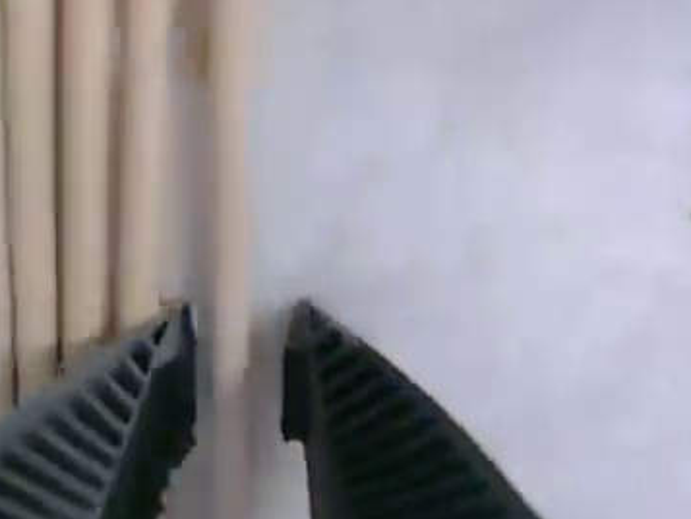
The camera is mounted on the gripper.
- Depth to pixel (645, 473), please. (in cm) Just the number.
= 14.0
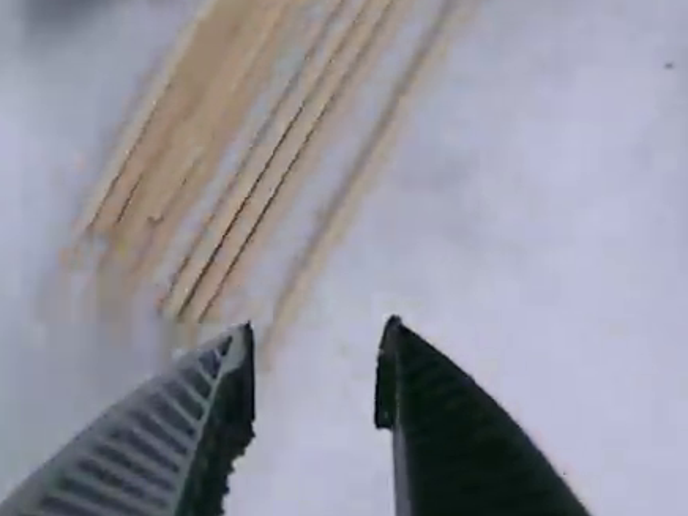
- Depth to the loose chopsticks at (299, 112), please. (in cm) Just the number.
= 21.1
